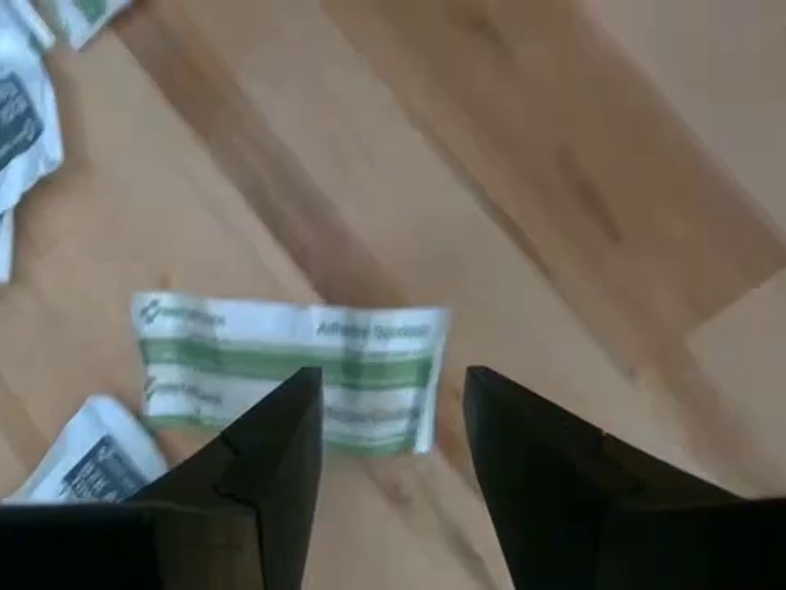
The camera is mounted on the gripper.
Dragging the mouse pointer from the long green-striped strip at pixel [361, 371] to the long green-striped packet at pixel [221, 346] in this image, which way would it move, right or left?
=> Left.
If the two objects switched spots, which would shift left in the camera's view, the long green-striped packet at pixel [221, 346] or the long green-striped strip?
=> The long green-striped strip.
